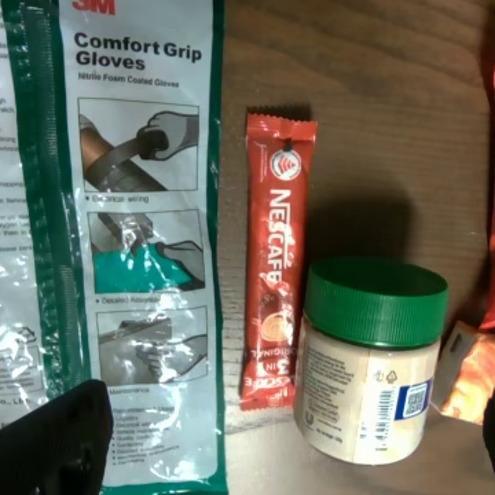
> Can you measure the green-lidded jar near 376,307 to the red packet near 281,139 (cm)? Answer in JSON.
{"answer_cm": 8.9}
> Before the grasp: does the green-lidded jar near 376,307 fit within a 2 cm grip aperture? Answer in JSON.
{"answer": false}
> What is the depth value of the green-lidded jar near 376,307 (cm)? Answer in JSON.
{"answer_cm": 18.3}
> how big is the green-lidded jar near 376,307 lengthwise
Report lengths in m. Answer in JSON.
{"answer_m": 0.097}
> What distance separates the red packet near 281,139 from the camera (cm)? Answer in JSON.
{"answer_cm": 21.0}
